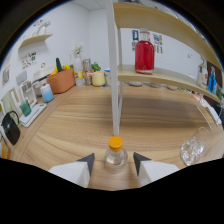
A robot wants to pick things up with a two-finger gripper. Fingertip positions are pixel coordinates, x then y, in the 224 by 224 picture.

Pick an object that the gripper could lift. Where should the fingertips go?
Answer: [[100, 153], [129, 151]]

